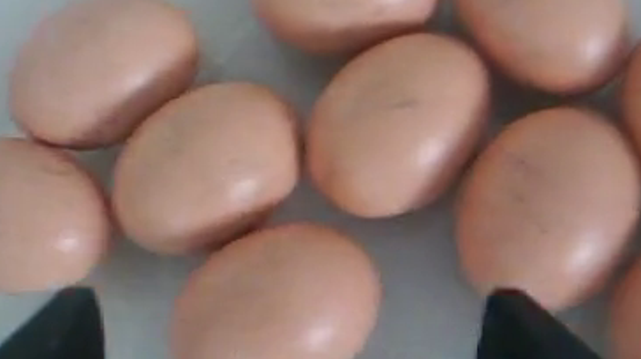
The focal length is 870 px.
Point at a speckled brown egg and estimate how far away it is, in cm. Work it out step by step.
Location: (9, 215)
Edges: (10, 139), (10, 291)
Size in pixels = 291 − 139 = 152 px
Real size ≈ 4.1 cm
Depth = focal length × real size / size in pixels = 870 × 4.1 / 152 = 23.5 cm
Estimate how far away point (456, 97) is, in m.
0.22
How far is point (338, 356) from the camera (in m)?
0.21
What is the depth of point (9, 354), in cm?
9.5
